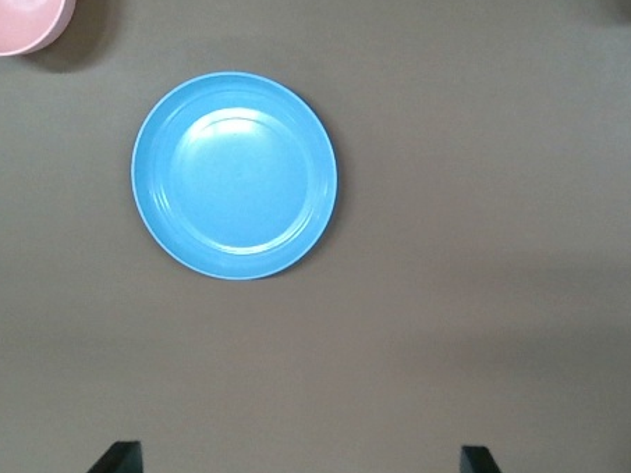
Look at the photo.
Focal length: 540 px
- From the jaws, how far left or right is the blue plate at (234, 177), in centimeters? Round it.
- 9 centimeters left.
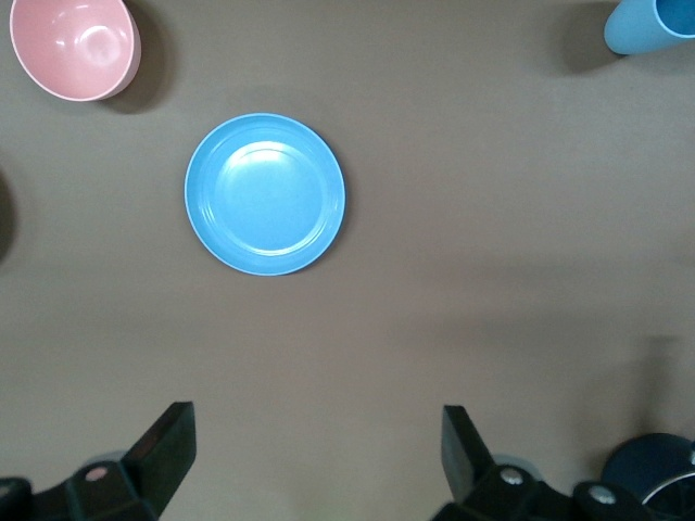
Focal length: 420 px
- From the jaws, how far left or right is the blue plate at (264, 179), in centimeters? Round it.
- 9 centimeters left.
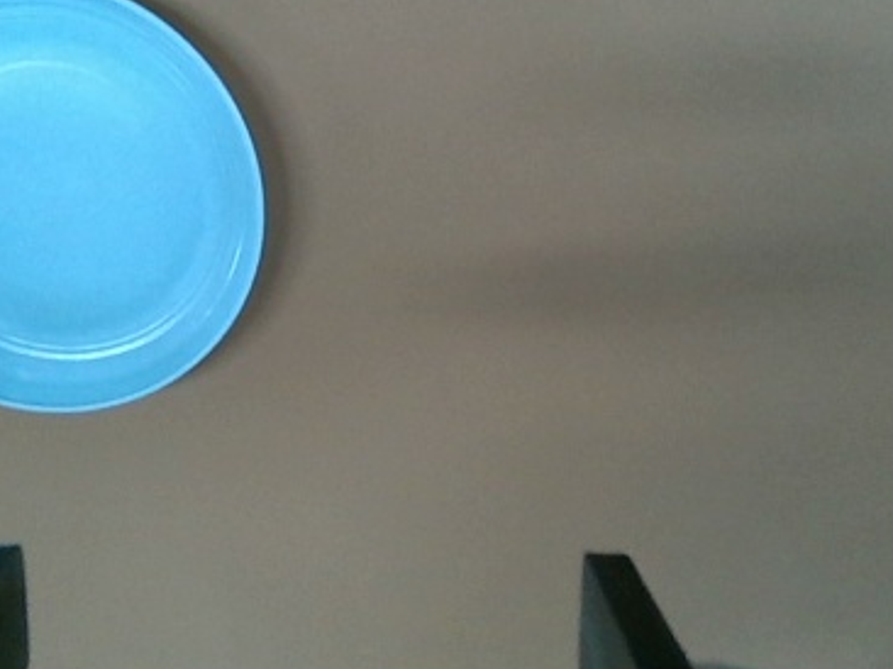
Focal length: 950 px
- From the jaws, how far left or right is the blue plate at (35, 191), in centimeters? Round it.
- 14 centimeters left.
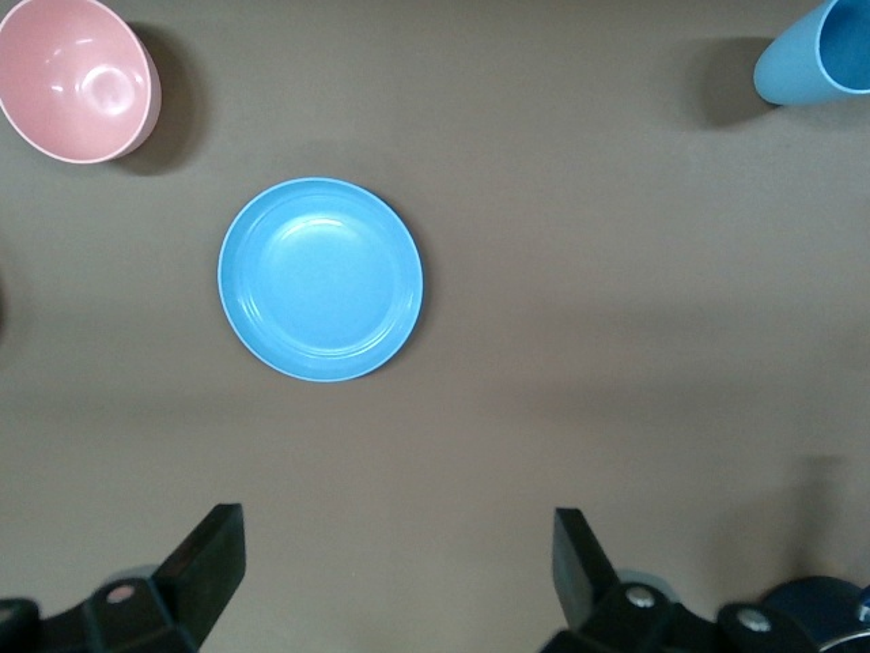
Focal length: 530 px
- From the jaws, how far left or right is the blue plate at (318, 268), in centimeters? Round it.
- 10 centimeters left.
